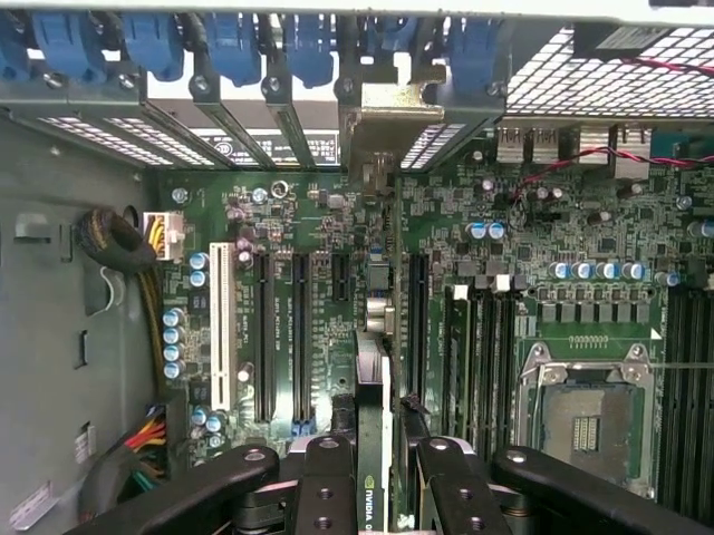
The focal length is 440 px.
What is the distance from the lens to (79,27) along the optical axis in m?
0.106

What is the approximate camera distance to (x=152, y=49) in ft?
0.358

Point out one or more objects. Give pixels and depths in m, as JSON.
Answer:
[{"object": "gpu", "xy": [374, 383], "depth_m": 0.130}, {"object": "motherboard", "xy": [302, 212], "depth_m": 0.233}]

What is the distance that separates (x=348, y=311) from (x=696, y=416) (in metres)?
0.204

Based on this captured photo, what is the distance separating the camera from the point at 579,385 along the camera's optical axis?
9.41 inches

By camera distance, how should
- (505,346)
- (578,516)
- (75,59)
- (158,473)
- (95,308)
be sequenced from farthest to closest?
(505,346) → (158,473) → (95,308) → (75,59) → (578,516)

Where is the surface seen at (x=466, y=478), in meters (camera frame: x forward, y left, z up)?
(0.089, -0.023, -0.042)

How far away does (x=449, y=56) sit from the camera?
114 mm

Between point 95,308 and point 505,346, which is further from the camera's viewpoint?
point 505,346

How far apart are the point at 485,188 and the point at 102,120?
0.168 metres

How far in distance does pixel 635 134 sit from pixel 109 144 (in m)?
0.230

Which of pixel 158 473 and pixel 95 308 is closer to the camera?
pixel 95 308

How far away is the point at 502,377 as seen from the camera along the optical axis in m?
0.238

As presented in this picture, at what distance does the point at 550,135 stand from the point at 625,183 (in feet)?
0.178

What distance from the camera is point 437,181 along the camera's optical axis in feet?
0.765

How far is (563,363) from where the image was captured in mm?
236

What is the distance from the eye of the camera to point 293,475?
9.8 centimetres

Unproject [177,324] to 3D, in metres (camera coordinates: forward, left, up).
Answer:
(0.229, 0.093, -0.027)
